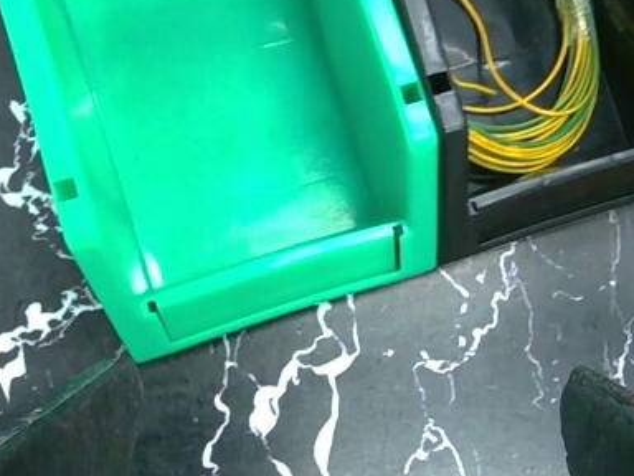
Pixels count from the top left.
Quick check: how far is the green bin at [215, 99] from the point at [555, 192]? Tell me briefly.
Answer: The distance separating the green bin at [215, 99] and the point at [555, 192] is roughly 14.5 centimeters.
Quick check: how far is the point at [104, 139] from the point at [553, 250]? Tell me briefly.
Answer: The distance separating the point at [104, 139] and the point at [553, 250] is roughly 19.6 centimeters.
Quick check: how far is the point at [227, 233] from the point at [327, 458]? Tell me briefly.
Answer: The distance separating the point at [227, 233] and the point at [327, 458] is roughly 10.3 centimeters.
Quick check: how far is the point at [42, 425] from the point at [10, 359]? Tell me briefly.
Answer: The distance separating the point at [42, 425] and the point at [10, 359] is roughly 20.4 centimeters.
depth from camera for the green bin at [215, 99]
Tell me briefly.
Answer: The distance from the camera to the green bin at [215, 99] is 30.8 centimeters.
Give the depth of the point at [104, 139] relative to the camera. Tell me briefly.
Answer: From the lens, the point at [104, 139] is about 29.5 centimeters away.
